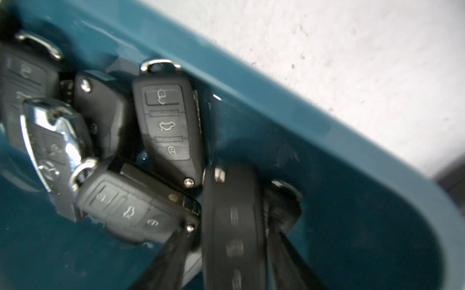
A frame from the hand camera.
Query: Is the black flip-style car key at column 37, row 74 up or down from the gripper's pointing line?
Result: up
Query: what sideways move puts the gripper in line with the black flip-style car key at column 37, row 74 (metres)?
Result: 0.094 metres left
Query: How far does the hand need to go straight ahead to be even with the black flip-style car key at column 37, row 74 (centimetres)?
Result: 2.2 centimetres
